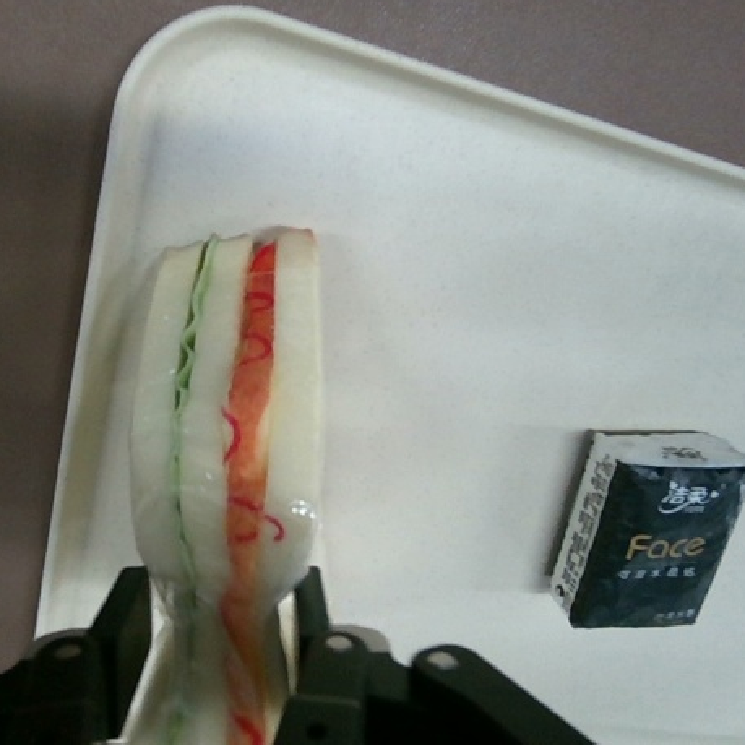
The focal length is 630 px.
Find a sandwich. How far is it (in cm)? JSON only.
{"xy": [228, 453], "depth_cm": 13.3}
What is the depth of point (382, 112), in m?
0.188
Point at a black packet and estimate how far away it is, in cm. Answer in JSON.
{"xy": [656, 525], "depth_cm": 21.8}
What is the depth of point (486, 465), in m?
0.235
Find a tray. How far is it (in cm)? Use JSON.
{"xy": [461, 208], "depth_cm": 20.1}
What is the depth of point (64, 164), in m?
0.183
